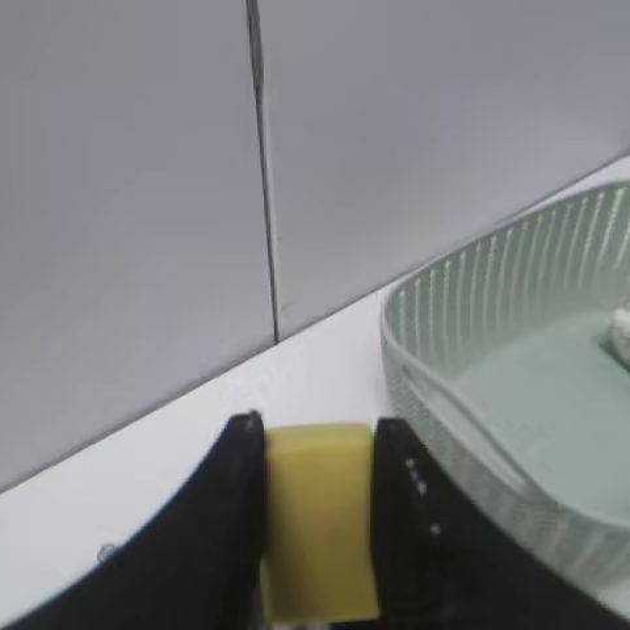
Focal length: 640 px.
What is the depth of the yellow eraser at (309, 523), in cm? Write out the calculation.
Real size ≈ 1.7 cm
Edges: (268, 525), (368, 521)
Size in the image = √((368 − 268)² + (525 − 521)²) = 100 px
Depth = focal length × real size ÷ size in the image = 640 × 1.7 ÷ 100 = 10.9 cm
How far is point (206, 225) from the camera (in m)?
0.398
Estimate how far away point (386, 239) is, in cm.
52.1
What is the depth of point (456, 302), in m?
0.440
